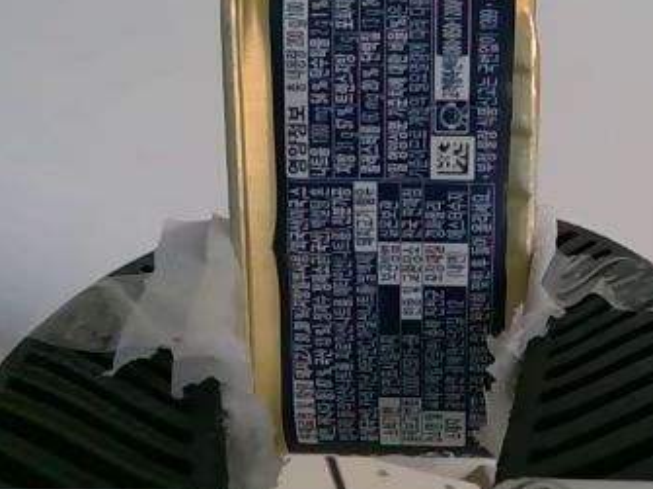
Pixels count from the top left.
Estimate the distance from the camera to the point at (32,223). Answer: About 58.4 cm.
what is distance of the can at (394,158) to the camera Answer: Its depth is about 11.1 cm.
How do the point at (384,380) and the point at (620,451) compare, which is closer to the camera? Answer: The point at (620,451), by the look of it.
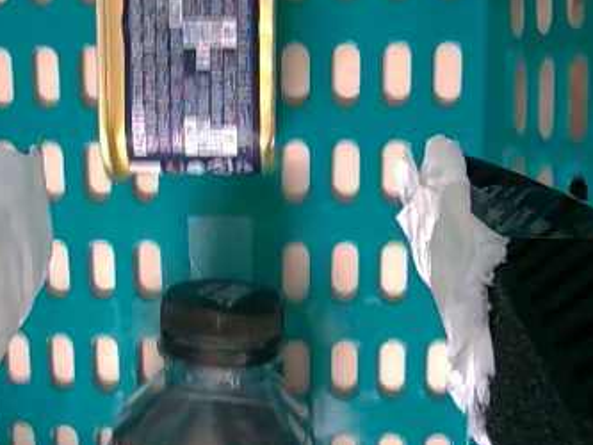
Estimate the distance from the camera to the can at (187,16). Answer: About 19.5 cm.
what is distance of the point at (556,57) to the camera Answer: Its depth is about 20.0 cm.
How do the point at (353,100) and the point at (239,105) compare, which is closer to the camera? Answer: The point at (239,105), by the look of it.
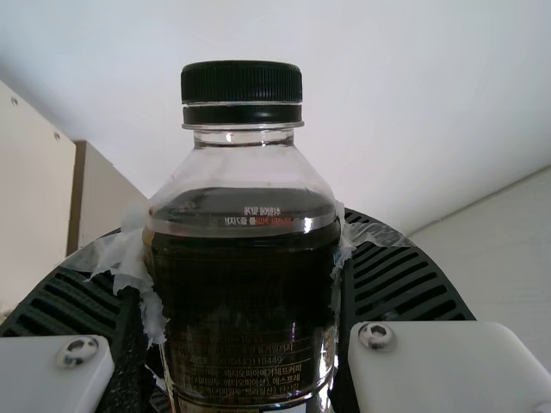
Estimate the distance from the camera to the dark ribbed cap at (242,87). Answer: About 9.2 cm.
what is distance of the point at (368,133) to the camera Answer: Its depth is about 86.7 cm.
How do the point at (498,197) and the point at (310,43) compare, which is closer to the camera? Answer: The point at (310,43), by the look of it.
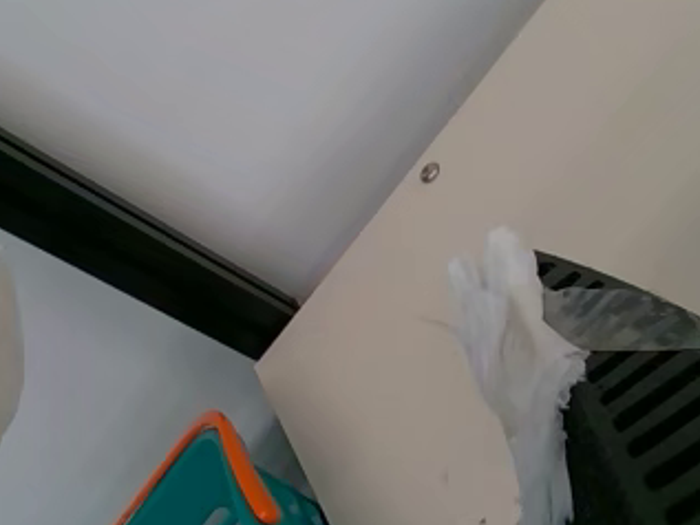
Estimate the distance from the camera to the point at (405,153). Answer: About 59.8 cm.
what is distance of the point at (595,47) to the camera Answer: Its depth is about 47.7 cm.
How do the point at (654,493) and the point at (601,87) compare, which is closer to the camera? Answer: The point at (654,493), by the look of it.
